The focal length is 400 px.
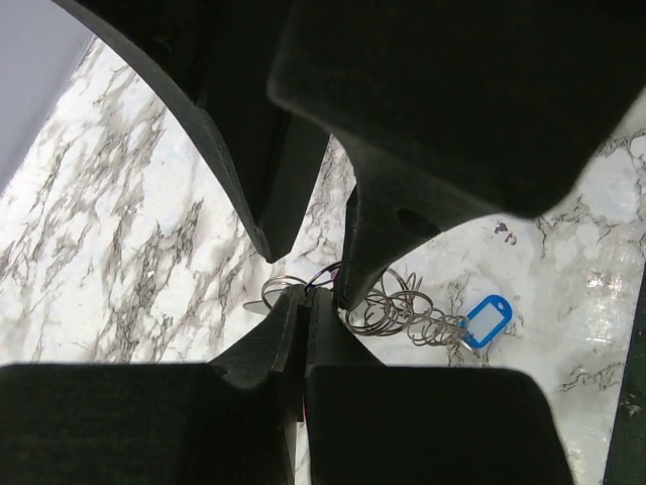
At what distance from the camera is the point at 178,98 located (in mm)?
78

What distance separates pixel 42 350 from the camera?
413 mm

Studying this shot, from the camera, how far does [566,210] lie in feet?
0.951

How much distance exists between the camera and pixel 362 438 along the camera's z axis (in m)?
0.031

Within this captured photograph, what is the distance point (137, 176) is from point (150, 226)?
7.4 centimetres

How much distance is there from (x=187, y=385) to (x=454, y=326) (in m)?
0.279

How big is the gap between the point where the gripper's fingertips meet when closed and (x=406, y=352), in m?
0.170

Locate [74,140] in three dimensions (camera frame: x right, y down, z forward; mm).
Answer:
(-331, -140, 514)

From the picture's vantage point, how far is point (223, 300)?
36.0cm

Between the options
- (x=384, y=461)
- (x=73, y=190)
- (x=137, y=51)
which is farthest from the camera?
(x=73, y=190)

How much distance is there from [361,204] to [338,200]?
286 mm

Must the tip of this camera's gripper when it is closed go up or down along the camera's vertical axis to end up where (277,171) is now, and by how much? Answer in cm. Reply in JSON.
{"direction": "up", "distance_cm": 4.0}

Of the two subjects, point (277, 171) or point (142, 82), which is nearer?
point (277, 171)

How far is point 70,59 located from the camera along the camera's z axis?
1.884ft

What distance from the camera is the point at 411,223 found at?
67 millimetres

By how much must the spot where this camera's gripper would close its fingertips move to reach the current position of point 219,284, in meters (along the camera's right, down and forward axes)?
(-0.092, 0.015, 0.218)

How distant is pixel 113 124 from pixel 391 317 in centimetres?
42.8

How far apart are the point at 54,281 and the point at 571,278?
0.507 m

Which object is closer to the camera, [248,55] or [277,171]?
[248,55]

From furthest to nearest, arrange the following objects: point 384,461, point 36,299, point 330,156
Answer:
point 36,299 → point 330,156 → point 384,461

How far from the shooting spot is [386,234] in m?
0.076

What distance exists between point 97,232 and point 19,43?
303mm

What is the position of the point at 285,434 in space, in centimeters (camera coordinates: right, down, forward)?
(-0.8, 3.8, 8.0)

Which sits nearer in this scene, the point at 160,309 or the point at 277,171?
the point at 277,171

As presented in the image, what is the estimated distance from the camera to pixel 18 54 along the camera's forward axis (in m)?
0.521

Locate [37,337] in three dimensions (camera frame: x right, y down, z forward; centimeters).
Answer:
(-31.1, 9.7, 42.1)

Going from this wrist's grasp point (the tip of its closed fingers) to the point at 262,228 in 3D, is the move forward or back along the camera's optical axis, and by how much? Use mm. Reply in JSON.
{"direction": "back", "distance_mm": 27}
